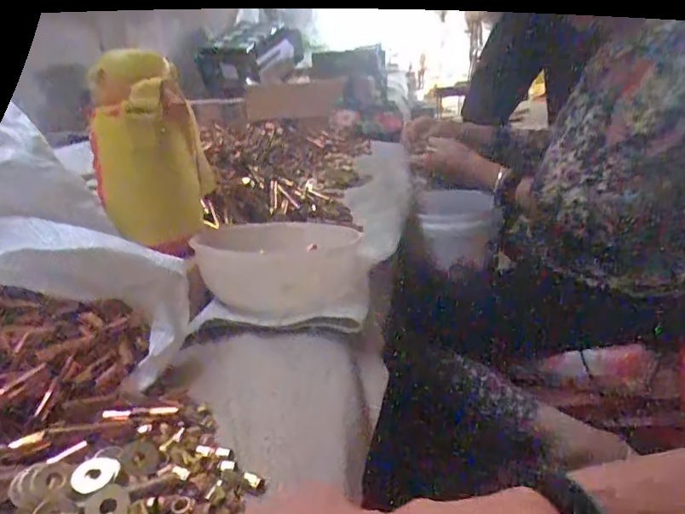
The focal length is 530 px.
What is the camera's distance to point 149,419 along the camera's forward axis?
0.333 meters

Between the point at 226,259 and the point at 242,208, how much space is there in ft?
0.624

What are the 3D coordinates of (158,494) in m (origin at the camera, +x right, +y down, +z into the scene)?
(-0.098, 0.126, 0.280)

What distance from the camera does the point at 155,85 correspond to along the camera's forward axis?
42.0cm

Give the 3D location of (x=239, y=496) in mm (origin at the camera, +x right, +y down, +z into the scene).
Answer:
(-57, 133, 292)

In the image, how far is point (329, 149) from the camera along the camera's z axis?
0.965 m

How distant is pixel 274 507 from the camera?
0.287 metres

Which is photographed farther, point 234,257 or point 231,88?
point 231,88

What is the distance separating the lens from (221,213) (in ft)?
1.951

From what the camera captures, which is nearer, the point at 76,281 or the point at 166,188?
the point at 76,281

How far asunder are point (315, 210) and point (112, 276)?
15.32 inches

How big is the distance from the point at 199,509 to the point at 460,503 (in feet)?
0.432

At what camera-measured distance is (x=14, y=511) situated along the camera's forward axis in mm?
263

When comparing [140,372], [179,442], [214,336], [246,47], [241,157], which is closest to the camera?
[179,442]

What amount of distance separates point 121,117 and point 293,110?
92.4 cm

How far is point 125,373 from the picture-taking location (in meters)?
0.354

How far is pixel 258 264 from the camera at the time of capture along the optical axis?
432mm

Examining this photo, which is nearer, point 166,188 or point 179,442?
point 179,442

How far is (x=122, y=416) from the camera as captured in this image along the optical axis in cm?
33.0

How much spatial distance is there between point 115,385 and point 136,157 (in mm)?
193

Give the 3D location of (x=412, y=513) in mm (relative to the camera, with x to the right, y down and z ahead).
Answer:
(34, 125, 257)

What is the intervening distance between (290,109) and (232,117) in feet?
0.483

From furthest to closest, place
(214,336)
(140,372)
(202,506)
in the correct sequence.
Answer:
1. (214,336)
2. (140,372)
3. (202,506)
